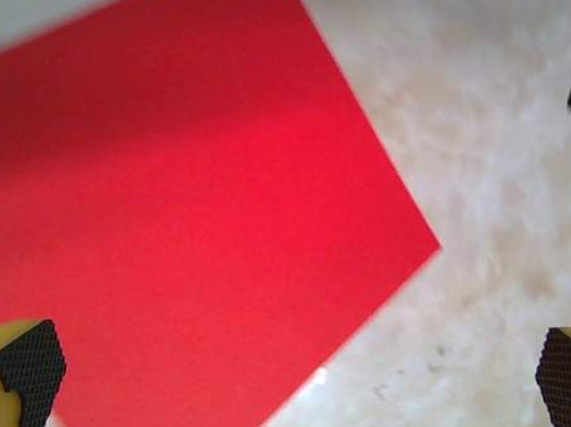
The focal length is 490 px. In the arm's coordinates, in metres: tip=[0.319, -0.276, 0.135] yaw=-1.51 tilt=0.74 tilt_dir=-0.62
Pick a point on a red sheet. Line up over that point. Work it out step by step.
Red sheet: at (161, 177)
Spot straight below the gripper: (149, 279)
Gap right in the picture ≈ 0.004 m
Gap up in the picture ≈ 0.042 m
Picture right, in the arm's axes = (cos(yaw), sin(yaw)) = (cos(-1.51), sin(-1.51)) = (0.061, -0.998)
Picture up, in the arm's axes = (-sin(yaw), cos(yaw)) = (0.998, 0.061)
Move = gap right × picture right + gap up × picture up = 0.004 × (0.061, -0.998) + 0.042 × (0.998, 0.061) = (0.042, -0.001) m
New position = tip + move = (0.319, -0.276) + (0.042, -0.001) = (0.361, -0.277) m
Length of the move = √(0.042² + (-0.001)²) = 0.042 m
Lined up to begin with (within 0.02 m)? 0.042 ≥ 0.02, so no
